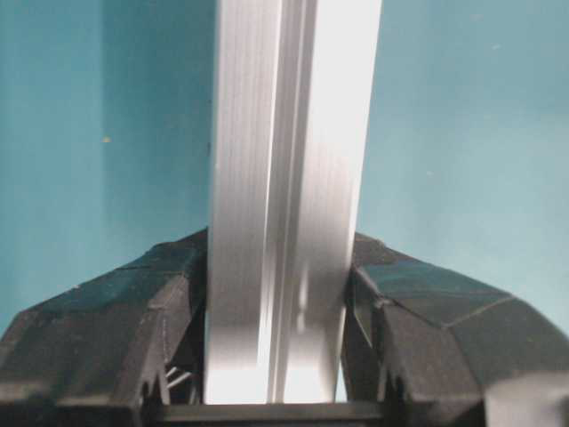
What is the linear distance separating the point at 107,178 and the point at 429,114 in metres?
0.16

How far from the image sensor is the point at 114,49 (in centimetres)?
26.5

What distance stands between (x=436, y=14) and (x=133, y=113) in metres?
0.15

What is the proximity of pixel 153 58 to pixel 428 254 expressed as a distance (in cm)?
17.1

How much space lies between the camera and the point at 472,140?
11.17 inches

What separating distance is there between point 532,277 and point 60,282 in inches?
9.74

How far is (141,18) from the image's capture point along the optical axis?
262 mm

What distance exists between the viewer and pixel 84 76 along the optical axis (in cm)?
26.7

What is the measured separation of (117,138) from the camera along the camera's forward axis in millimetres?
277

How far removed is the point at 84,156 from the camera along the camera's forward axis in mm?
277

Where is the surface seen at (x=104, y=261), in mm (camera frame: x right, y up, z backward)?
(-87, -26, -291)

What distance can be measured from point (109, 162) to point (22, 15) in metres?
0.08

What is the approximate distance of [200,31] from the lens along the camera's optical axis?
0.865 feet

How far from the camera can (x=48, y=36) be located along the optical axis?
0.26 meters

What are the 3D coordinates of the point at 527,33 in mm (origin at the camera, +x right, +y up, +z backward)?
(120, 84, -267)

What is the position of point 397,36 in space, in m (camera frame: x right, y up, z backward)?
(0.059, 0.083, -0.270)

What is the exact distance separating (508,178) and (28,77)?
0.24m

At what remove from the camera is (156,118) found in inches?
10.84
